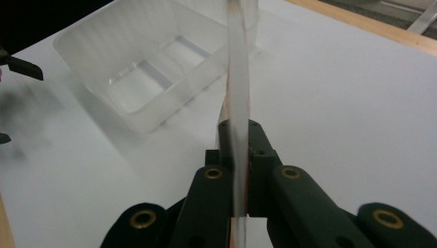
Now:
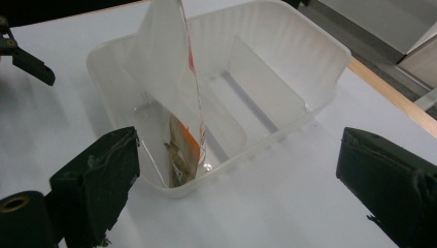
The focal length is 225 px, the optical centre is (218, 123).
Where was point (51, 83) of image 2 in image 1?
[41, 77]
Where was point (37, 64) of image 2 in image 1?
[25, 64]
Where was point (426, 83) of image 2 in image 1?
[415, 7]
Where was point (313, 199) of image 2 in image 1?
[261, 104]
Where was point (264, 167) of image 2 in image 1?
[218, 93]
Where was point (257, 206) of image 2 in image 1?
[215, 120]
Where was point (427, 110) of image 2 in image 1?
[422, 32]
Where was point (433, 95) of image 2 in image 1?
[426, 17]
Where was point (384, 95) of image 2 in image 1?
[326, 14]
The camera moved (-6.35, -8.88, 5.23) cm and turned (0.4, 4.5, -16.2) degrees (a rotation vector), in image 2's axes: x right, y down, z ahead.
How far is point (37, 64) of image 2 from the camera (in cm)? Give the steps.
In image 1: (25, 64)
Lens distortion: small
Corrected for the turn = (25, 64) rotated by (-0.4, -4.5, 16.2) degrees = (19, 4)
Disparity in y = 4 - 64 = -60 px
Pixels from centre = 4 - 123 = -119 px
Depth = (focal length · move down - pixels from centre · move ahead) / disparity = (225 · (-8.88) - (-119) · 5.23) / (-60) = (-1998 - (-622.37)) / (-60) = -1375.63 / (-60) = 22.9 cm
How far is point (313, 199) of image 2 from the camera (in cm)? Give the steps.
In image 1: (261, 104)
Lens distortion: small
Corrected for the turn = (261, 104) rotated by (-0.4, -4.5, 16.2) degrees = (246, 116)
Disparity in y = 116 - 199 = -83 px
Pixels from centre = 116 - 123 = -7 px
Depth = (focal length · move down - pixels from centre · move ahead) / disparity = (225 · (-8.88) - (-7) · 5.23) / (-83) = (-1998 - (-36.61)) / (-83) = -1961.39 / (-83) = 23.6 cm
